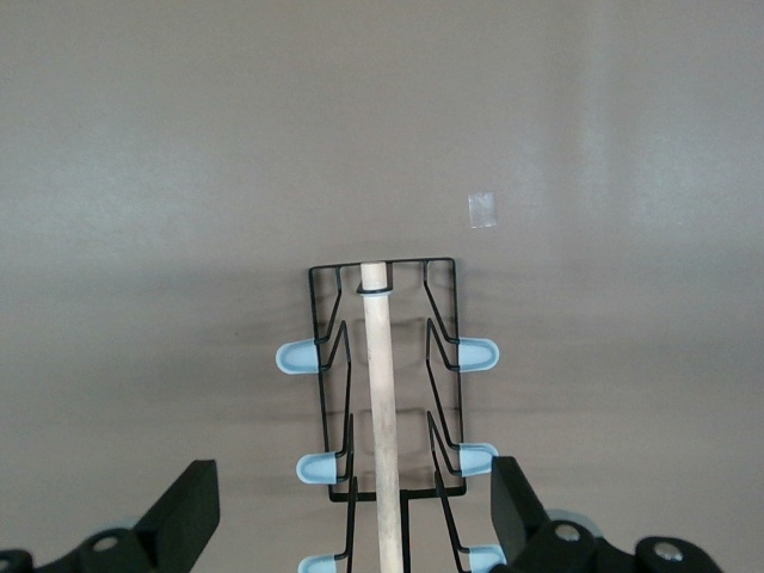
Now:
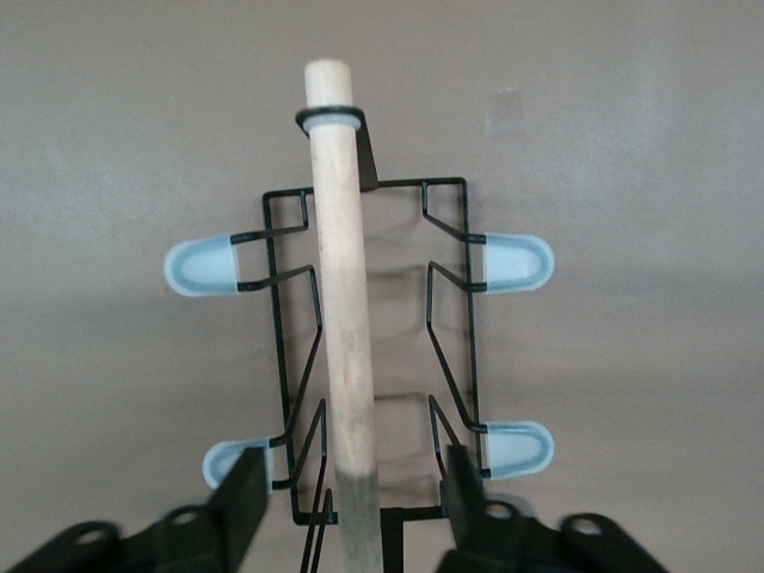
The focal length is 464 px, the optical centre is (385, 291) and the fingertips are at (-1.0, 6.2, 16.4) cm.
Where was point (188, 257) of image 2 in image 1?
[289, 352]
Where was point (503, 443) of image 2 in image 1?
[469, 455]
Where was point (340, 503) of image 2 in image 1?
[379, 502]
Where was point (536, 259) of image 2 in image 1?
[489, 352]
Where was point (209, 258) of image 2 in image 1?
[302, 352]
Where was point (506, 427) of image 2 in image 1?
[471, 446]
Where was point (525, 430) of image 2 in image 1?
[482, 448]
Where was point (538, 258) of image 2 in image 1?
[490, 352]
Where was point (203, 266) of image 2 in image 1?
[298, 357]
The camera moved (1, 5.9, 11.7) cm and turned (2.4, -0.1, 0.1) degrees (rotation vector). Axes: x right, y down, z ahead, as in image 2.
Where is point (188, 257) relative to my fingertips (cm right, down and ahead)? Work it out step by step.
Same point in image 1: (289, 352)
Lens distortion: small
Corrected for the turn = (289, 352) rotated by (-2.4, 0.1, -0.1) degrees = (289, 372)
Parallax in y = 372 - 257 = 115 px
Pixels from centre = 372 - 291 = 81 px
Depth = (focal length · move down - pixels from centre · move ahead) / parallax = (464 · 5.9 - 81 · 11.7) / 115 = (2737.6 - 947.7) / 115 = 1789.9 / 115 = 15.6 cm
Right of the camera = (x - centre x) · depth / focal length = (188 - 385) · 15.6 / 464 = -6.6 cm
Down from the camera = (y - centre y) · depth / focal length = (257 - 291) · 15.6 / 464 = -1.1 cm
From the fingertips = (right, down, depth) - fingertips = (-6.6, -1.1, 15.6) - (-1.0, 6.2, 16.4) = (-5.6, -7.3, -0.8) cm
Would closing now pinch that exact spot? no
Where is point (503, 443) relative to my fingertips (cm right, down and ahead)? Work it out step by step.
Same point in image 1: (469, 455)
Lens distortion: small
Corrected for the turn = (469, 455) rotated by (-2.4, 0.1, -0.1) degrees = (471, 477)
Parallax in y = 477 - 443 = 34 px
Pixels from centre = 477 - 291 = 186 px
Depth = (focal length · move down - pixels from centre · move ahead) / parallax = (464 · 5.9 - 186 · 11.7) / 34 = (2737.6 - 2176.2) / 34 = 561.4 / 34 = 16.5 cm
Right of the camera = (x - centre x) · depth / focal length = (503 - 385) · 16.5 / 464 = 4.2 cm
Down from the camera = (y - centre y) · depth / focal length = (443 - 291) · 16.5 / 464 = 5.4 cm
From the fingertips = (right, down, depth) - fingertips = (4.2, 5.4, 16.5) - (-1.0, 6.2, 16.4) = (5.2, -0.8, 0.1) cm
Would closing now pinch that exact spot? no
